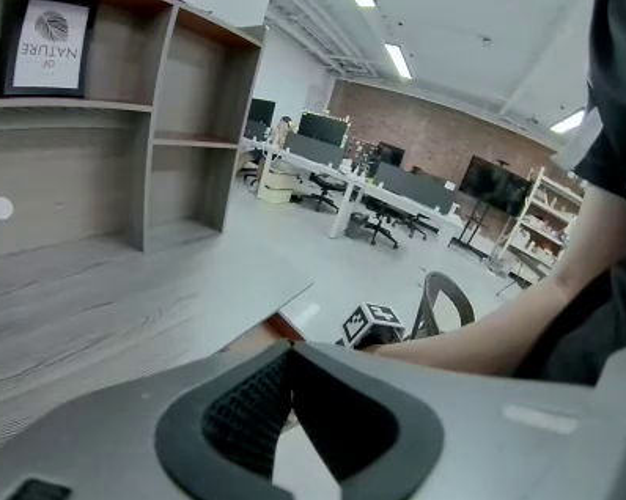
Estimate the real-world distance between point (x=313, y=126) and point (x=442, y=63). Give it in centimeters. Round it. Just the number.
258
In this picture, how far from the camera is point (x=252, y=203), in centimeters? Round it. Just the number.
314
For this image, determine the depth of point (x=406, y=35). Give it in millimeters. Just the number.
2582
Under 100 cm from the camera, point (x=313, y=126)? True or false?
false
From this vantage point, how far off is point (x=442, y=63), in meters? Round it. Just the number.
2.99
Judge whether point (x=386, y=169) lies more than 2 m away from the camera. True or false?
true
